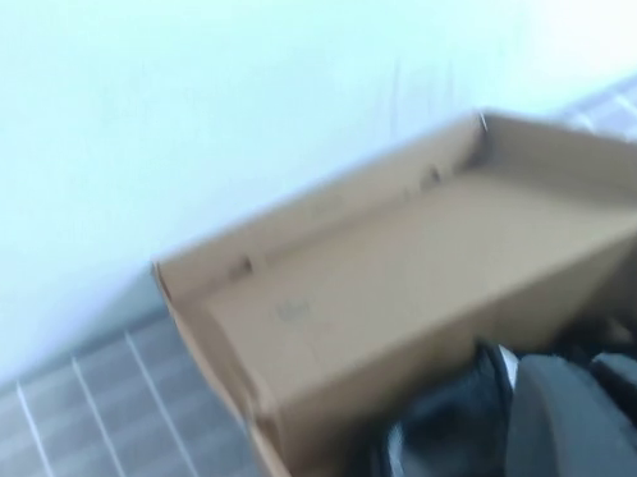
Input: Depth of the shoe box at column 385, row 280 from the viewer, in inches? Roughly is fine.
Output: It's about 22 in away.
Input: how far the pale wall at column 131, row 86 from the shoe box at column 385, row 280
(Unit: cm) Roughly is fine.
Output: I get 22 cm.
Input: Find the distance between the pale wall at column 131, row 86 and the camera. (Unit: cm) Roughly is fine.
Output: I'd say 51 cm.
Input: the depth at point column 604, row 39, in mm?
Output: Point column 604, row 39 sits about 752 mm away.
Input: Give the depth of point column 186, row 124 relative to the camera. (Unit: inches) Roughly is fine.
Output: Close to 22 in.
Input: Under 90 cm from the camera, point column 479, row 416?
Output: yes
